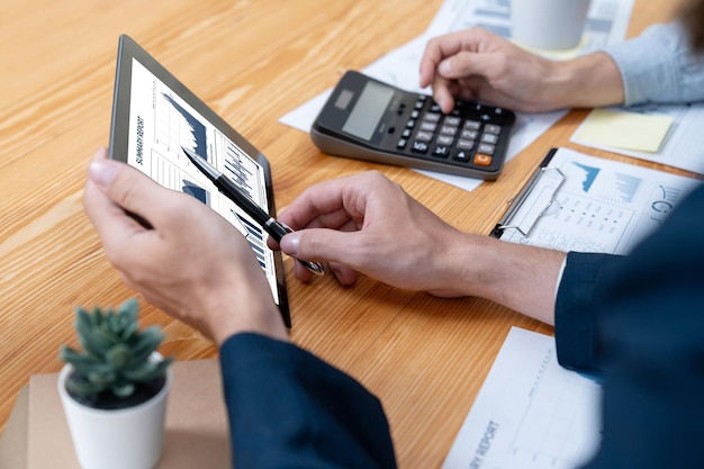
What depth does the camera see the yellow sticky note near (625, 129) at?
132.8 cm or so.

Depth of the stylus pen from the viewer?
Looks like 109.7 cm.

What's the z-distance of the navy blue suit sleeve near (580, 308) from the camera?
That's 105.9 cm.

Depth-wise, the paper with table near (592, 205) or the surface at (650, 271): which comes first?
The surface at (650, 271) is in front.

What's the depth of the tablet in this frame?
Maybe 114.9 cm.

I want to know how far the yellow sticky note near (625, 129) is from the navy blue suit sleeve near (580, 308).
About 32.4 cm.

